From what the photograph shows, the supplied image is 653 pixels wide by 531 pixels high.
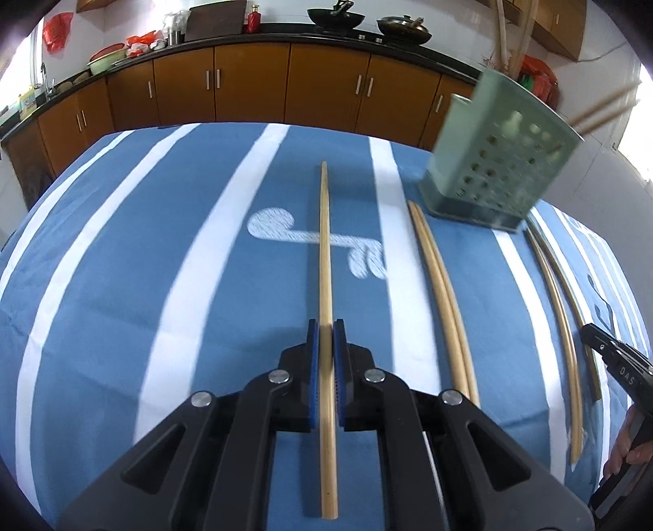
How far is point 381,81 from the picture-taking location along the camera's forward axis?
97.8cm

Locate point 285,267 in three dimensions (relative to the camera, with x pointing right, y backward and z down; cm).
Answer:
(-2.5, -15.6, 0.1)

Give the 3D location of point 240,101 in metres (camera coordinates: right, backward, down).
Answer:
(-0.439, -1.047, -0.858)

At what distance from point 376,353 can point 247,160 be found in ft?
0.695

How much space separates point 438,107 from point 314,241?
136.9cm

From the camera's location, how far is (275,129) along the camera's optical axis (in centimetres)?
28.0

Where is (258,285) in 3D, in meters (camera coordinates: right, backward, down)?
(-0.040, -0.146, 0.011)

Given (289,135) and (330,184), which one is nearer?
(330,184)

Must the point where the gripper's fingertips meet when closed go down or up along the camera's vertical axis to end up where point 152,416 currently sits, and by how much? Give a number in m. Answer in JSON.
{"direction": "down", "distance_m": 0.041}

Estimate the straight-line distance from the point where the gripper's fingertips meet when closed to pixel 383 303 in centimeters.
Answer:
4.3

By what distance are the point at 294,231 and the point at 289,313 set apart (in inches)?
2.53

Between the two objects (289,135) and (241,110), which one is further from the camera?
(241,110)

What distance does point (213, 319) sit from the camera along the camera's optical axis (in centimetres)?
12.7

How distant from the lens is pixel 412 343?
5.33 inches

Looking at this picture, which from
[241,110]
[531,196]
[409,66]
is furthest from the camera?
[241,110]

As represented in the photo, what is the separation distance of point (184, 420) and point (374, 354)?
101 millimetres

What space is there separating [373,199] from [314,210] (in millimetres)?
58

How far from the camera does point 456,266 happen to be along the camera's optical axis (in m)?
0.180

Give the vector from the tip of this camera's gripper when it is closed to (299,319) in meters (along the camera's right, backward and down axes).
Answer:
(-0.014, -0.005, -0.006)

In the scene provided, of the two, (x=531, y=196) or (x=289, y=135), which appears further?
(x=289, y=135)

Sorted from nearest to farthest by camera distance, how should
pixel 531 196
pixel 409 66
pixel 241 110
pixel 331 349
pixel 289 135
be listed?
1. pixel 331 349
2. pixel 531 196
3. pixel 289 135
4. pixel 409 66
5. pixel 241 110

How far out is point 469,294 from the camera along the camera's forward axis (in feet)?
0.539

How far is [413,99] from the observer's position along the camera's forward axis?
3.412 feet

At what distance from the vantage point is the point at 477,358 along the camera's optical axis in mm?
132

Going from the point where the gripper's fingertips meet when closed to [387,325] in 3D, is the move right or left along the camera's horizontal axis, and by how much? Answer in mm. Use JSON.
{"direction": "right", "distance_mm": 36}

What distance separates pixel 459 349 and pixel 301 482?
11.5 cm

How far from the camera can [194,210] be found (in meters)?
0.177
